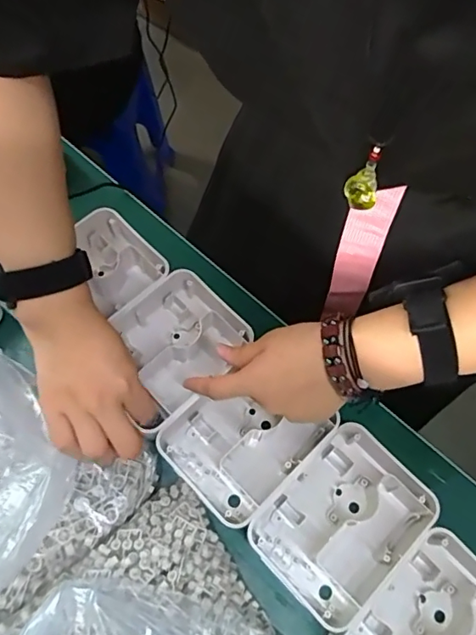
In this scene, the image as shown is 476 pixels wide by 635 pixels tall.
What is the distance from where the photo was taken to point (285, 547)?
1.330ft

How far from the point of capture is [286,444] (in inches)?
17.30

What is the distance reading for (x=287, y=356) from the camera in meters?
0.360

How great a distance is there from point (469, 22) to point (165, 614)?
0.370m

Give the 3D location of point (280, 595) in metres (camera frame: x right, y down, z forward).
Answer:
(0.033, 0.219, 0.399)

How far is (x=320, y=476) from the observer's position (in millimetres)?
427

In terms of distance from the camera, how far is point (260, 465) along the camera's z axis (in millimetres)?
433

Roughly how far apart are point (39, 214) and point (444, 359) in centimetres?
28.9

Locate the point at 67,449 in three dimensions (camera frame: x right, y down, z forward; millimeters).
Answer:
(-117, 91, 352)

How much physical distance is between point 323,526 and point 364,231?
23.8 centimetres

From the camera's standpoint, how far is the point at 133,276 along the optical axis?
494mm

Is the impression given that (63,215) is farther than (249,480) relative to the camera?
No

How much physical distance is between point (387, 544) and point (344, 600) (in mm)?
54

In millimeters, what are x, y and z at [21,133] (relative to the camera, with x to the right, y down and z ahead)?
(-141, -120, 335)

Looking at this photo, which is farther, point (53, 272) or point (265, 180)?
point (265, 180)

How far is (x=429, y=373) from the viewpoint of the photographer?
0.324 meters

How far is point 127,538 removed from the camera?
37.2 cm

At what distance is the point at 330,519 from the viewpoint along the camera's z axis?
1.358 feet

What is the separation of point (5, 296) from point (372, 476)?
1.046 feet

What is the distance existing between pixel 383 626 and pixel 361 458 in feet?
0.403

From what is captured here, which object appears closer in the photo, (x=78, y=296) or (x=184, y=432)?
(x=78, y=296)
